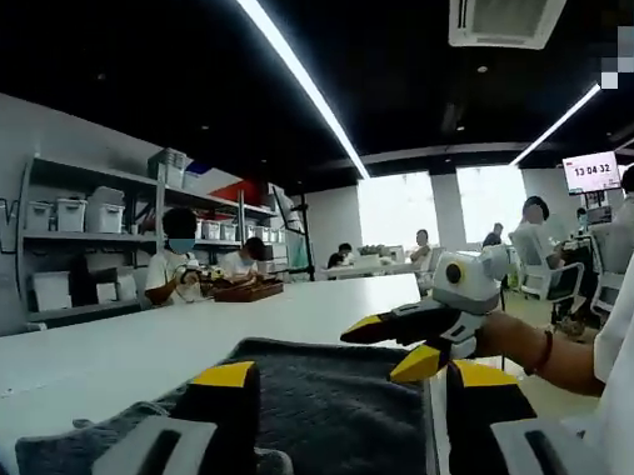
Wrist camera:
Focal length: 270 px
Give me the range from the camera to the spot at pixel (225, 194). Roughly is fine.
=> 14 feet
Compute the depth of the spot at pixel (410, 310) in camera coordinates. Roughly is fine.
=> 1 foot
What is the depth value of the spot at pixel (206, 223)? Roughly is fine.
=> 10 feet
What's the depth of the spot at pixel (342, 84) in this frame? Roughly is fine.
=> 9 feet
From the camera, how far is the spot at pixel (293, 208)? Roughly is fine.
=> 7 feet
